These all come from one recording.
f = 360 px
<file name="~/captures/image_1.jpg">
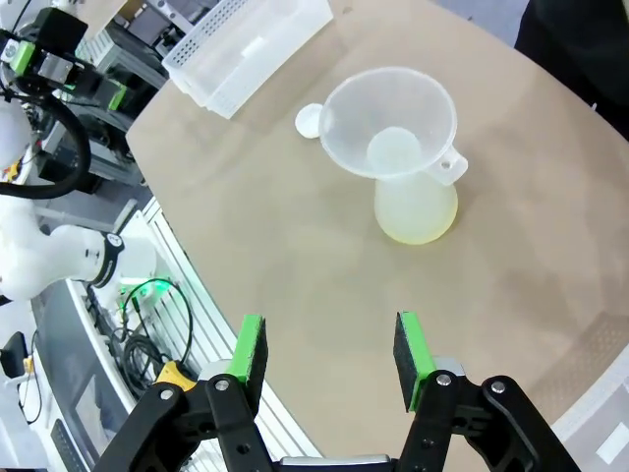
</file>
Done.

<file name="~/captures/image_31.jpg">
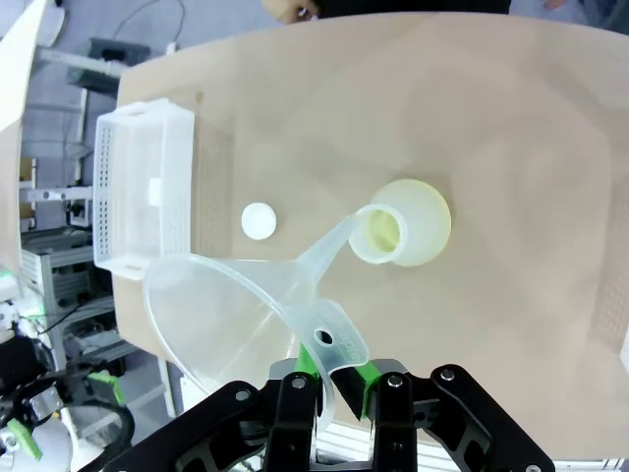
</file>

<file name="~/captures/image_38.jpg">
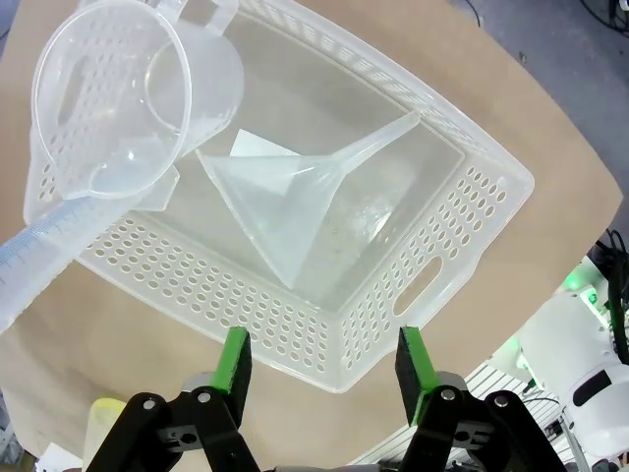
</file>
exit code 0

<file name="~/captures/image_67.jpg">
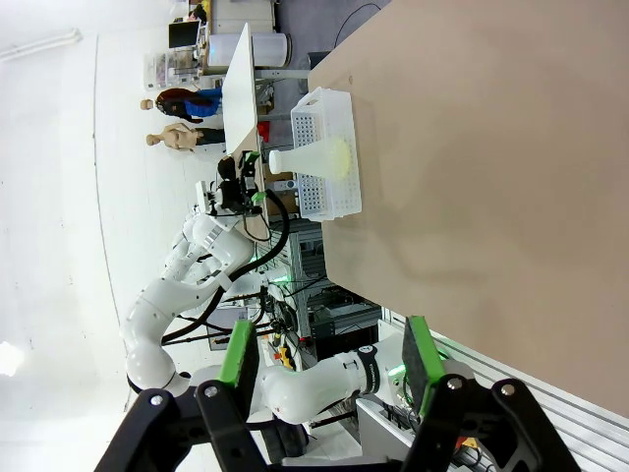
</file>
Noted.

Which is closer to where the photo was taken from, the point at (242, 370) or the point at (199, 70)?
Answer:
the point at (242, 370)
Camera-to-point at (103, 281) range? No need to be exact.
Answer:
roughly 3.43 m
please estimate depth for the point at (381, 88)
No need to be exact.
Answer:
roughly 0.62 m
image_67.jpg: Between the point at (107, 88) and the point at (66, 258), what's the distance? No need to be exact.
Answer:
roughly 1.93 m
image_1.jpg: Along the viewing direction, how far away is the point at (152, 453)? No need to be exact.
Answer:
roughly 0.08 m
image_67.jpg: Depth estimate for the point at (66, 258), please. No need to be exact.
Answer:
roughly 3.24 m
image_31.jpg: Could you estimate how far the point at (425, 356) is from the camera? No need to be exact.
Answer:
roughly 0.44 m
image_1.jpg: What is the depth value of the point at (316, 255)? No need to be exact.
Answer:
roughly 0.48 m
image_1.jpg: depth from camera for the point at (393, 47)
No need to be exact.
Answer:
roughly 0.49 m
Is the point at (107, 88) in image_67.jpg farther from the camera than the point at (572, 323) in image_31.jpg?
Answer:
yep
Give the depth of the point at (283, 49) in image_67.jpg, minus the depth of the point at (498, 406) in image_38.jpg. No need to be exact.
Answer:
3.07 m
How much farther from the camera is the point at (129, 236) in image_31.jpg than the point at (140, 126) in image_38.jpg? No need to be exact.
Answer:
0.40 m
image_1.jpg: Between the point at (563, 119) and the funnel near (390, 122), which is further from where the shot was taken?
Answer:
the point at (563, 119)
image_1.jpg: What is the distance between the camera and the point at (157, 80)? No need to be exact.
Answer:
roughly 1.48 m
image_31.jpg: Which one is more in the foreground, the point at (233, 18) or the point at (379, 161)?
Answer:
the point at (379, 161)
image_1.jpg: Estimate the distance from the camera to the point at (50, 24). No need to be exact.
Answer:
roughly 0.21 m
